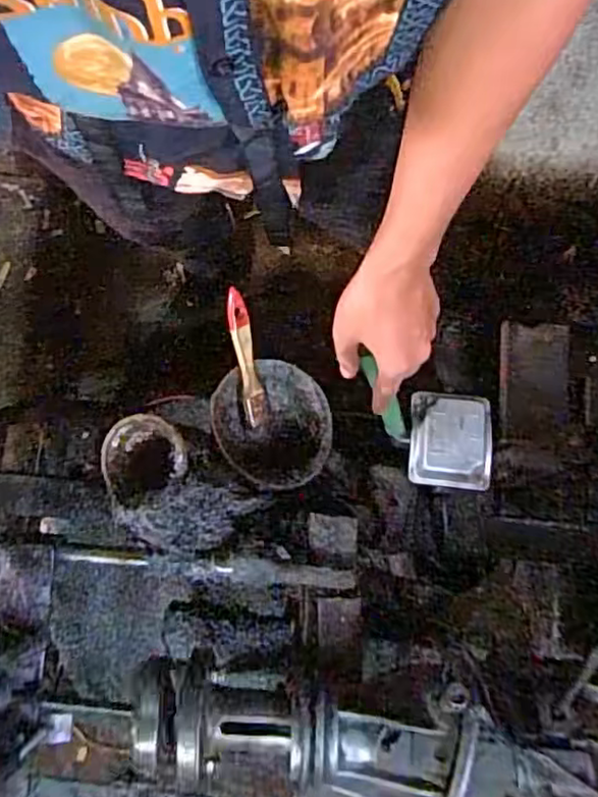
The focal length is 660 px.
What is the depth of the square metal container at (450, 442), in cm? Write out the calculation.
Opposite edges: (450, 394), (450, 489)
Actual span across the line of sight ≈ 8.8 cm
Apparent span = 489 - 394 = 95 px
Distance = focal length * actual span / apparent span = 660 * 8.8 / 95 = 61.1 cm
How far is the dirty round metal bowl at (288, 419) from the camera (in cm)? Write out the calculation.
Opposite edges: (271, 359), (271, 491)
Actual span across the line of sight ≈ 13.3 cm
Apparent span = 491 - 359 = 132 px
Distance = focal length * actual span / apparent span = 660 * 13.3 / 132 = 66.5 cm
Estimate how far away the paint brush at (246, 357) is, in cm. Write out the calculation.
Opposite edges: (232, 286), (259, 427)
Actual span across the line of sight ≈ 14.2 cm
Apparent span = sqrt((259 - 232)^2 + (427 - 286)^2) = 144 px
Distance = focal length * actual span / apparent span = 660 * 14.2 / 144 = 65.1 cm
